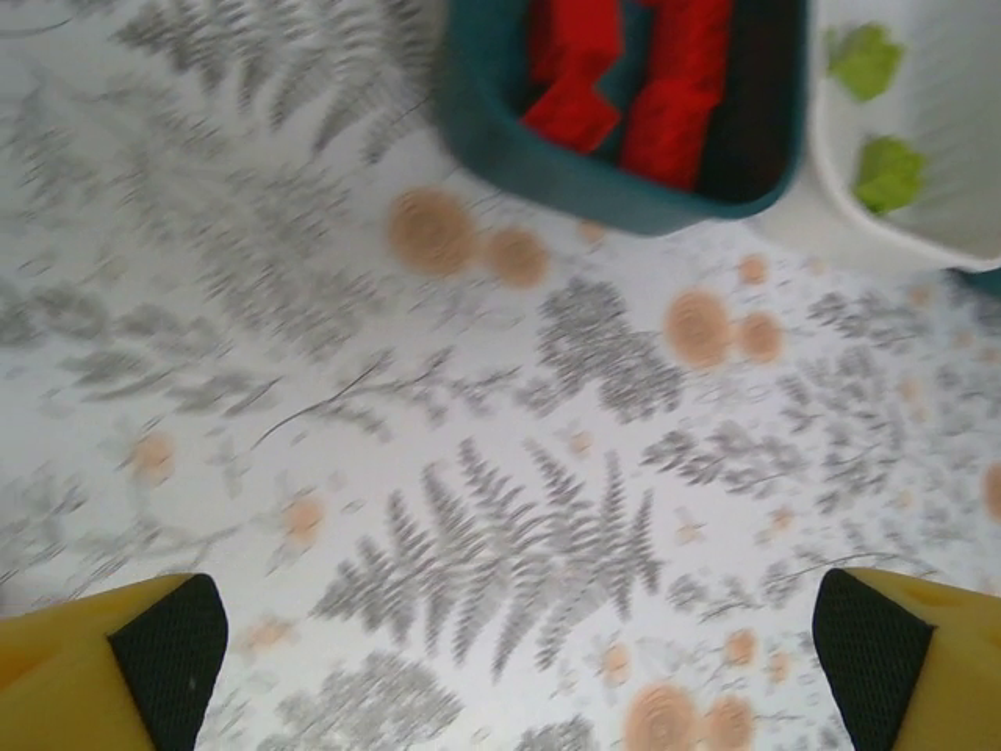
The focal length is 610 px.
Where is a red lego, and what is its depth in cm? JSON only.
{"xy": [574, 35], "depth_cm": 26.8}
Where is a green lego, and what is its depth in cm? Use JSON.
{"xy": [892, 168], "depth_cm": 36.1}
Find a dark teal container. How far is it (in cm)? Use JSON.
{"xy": [485, 89], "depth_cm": 21.0}
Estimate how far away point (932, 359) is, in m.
0.386
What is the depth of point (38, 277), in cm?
21.1
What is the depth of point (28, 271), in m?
0.210
